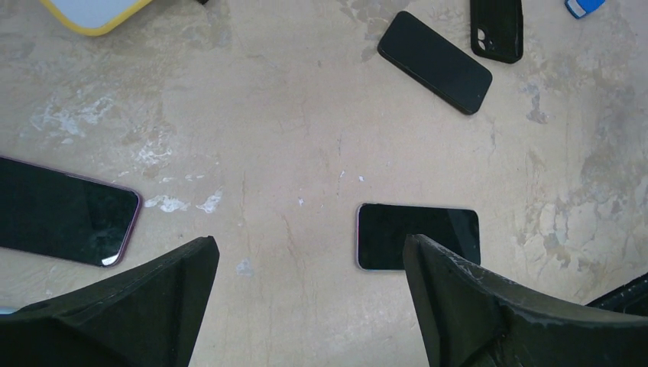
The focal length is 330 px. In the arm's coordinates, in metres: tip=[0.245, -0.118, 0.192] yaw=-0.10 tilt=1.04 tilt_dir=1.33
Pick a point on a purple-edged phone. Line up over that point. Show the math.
Purple-edged phone: at (68, 214)
Going straight down, the gripper lands at: (275, 247)
Error right in the image ≈ -0.177 m
Error up in the image ≈ 0.025 m
Image right, in the arm's axes = (cos(yaw), sin(yaw)) = (cos(-0.10), sin(-0.10)) = (0.995, -0.100)
Image up, in the arm's axes = (-sin(yaw), cos(yaw)) = (0.100, 0.995)
Move = error right × image right + error up × image up = -0.177 × (0.995, -0.100) + 0.025 × (0.100, 0.995) = (-0.174, 0.043) m
New position = tip + move = (0.245, -0.118) + (-0.174, 0.043) = (0.071, -0.075) m
Length of the move = √((-0.174)² + 0.043²) = 0.179 m
Lined up before the move (within 0.02 m)? 0.179 ≥ 0.02, so no
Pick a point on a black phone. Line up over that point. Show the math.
Black phone: at (413, 46)
Going straight down, the gripper lands at: (275, 247)
Error right in the image ≈ 0.155 m
Error up in the image ≈ 0.240 m
Image right, in the arm's axes = (cos(yaw), sin(yaw)) = (cos(-0.10), sin(-0.10)) = (0.995, -0.100)
Image up, in the arm's axes = (-sin(yaw), cos(yaw)) = (0.100, 0.995)
Move = error right × image right + error up × image up = 0.155 × (0.995, -0.100) + 0.240 × (0.100, 0.995) = (0.178, 0.223) m
New position = tip + move = (0.245, -0.118) + (0.178, 0.223) = (0.423, 0.105) m
Length of the move = √(0.178² + 0.223²) = 0.285 m
Lined up before the move (within 0.02 m)? 0.285 ≥ 0.02, so no
